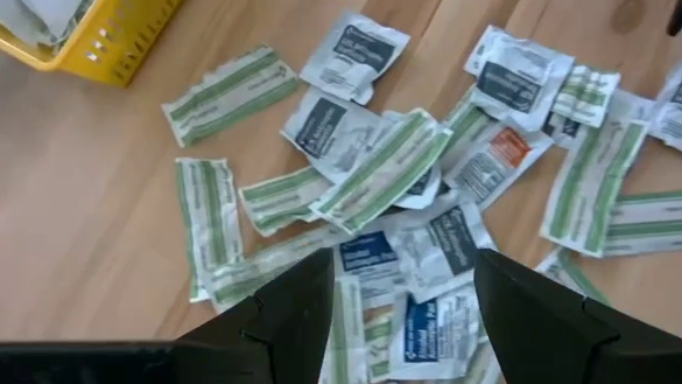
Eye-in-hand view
Query: If the camera image is displayed rotated a half-turn, which side, right or left, would the green-and-white strip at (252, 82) be on relative to the white square packet at (360, 48)?
Result: Right
Query: To close the sideways distance to the green-and-white strip, should the arm shift left or right as seen by the wrist camera?
Result: Left
